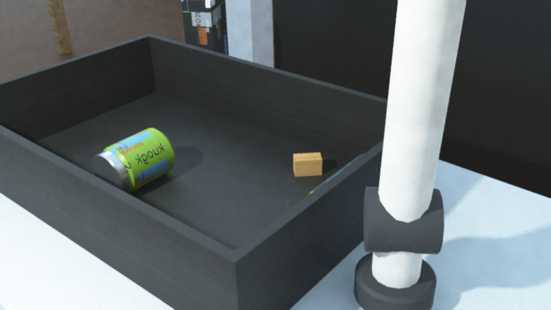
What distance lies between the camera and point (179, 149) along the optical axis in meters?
0.944

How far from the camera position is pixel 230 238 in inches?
28.87

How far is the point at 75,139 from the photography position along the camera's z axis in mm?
982

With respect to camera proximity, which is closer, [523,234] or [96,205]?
[96,205]

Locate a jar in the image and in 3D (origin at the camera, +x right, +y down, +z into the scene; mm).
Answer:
(135, 160), at (-197, 8, 798)

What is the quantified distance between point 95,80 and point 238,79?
26.9 centimetres

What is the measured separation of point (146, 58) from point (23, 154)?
433mm

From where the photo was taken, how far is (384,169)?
0.545 m

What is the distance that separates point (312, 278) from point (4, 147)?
449 mm

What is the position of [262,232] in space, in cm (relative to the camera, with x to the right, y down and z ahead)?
(-1.2, 7.6, 55.2)

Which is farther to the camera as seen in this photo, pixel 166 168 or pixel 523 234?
pixel 166 168

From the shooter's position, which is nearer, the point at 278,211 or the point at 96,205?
the point at 96,205

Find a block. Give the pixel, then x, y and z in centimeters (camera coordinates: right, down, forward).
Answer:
[307, 164], at (4.9, 1.4, 85.4)

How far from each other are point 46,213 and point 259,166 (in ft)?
1.037

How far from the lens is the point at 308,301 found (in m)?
0.640

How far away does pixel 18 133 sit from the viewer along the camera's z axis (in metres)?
0.950

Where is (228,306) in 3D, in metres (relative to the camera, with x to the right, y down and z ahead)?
(-0.046, 0.148, 0.553)

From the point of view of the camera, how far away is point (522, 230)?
29.31 inches

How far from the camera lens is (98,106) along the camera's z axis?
1059 mm
